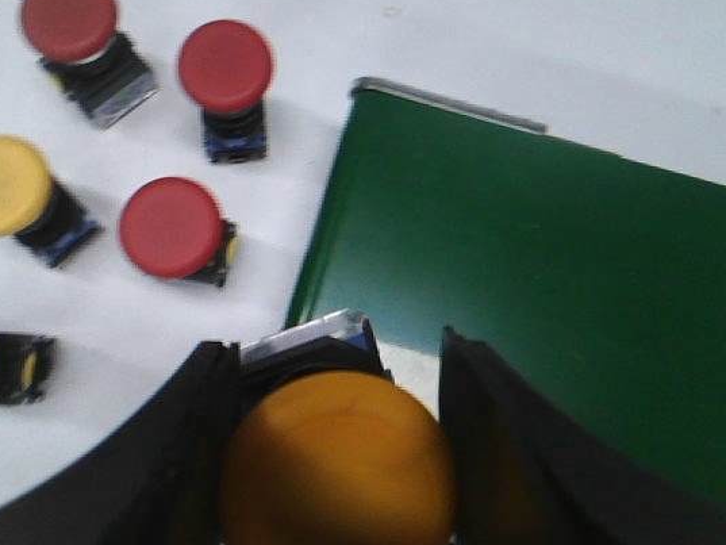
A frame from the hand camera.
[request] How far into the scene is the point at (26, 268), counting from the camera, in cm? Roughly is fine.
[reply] Roughly 31 centimeters.
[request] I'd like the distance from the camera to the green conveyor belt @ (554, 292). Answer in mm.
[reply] The depth is 264 millimeters.
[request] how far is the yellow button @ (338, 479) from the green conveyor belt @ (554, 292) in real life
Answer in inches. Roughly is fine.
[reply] 7 inches or so.
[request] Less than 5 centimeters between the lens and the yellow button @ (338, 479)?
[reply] No
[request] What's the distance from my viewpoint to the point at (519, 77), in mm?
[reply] It's about 350 millimeters away.
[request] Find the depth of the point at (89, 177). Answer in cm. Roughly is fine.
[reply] I'd say 32 centimeters.
